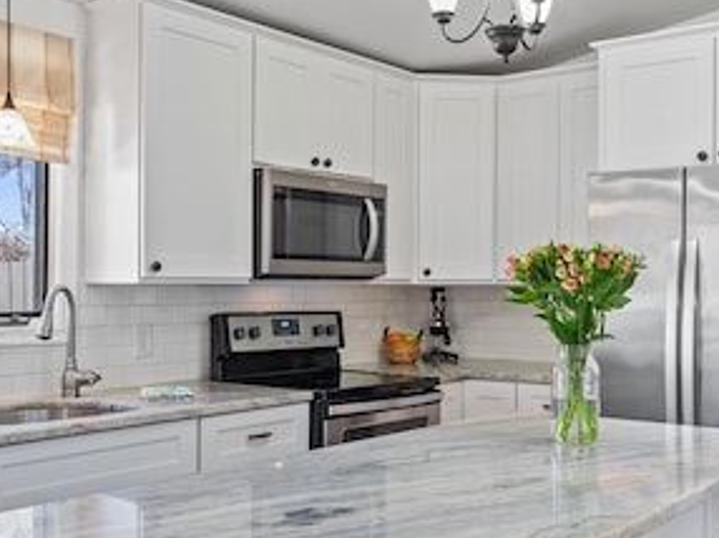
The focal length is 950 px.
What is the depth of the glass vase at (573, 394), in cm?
234.2
